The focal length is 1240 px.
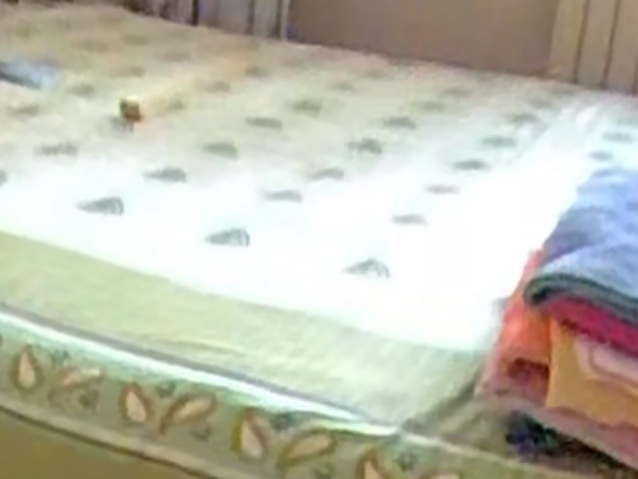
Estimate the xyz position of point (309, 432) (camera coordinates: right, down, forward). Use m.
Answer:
(-0.007, 0.140, 0.903)

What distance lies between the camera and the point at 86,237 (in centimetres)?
136.3

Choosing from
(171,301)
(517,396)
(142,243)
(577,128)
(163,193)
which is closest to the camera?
(517,396)

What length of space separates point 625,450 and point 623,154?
0.931 meters

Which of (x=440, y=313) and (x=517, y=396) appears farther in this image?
(x=440, y=313)

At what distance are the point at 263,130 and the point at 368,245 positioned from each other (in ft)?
1.549

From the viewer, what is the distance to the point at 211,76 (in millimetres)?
1850

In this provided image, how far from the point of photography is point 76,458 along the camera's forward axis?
0.947 meters

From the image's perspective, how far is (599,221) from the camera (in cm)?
94.2

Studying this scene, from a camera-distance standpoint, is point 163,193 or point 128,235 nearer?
point 128,235

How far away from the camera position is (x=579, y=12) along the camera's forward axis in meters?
1.949

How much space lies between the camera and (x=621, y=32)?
203.7 cm

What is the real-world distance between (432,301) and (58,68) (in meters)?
0.791

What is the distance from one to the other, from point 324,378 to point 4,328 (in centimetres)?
27.1

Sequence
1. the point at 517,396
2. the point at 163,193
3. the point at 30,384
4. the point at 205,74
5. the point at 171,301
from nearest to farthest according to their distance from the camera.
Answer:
the point at 517,396 < the point at 30,384 < the point at 171,301 < the point at 163,193 < the point at 205,74

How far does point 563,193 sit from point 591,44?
1.489 ft

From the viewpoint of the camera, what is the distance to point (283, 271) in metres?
1.223

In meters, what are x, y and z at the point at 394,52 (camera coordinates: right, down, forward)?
(0.139, -0.343, 2.268)

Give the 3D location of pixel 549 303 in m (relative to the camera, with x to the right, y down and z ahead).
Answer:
(0.161, 0.044, 0.861)

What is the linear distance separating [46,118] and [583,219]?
0.961 meters

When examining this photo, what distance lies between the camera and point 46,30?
1.965 metres

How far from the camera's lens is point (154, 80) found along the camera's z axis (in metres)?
1.822

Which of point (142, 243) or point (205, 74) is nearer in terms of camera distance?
point (142, 243)
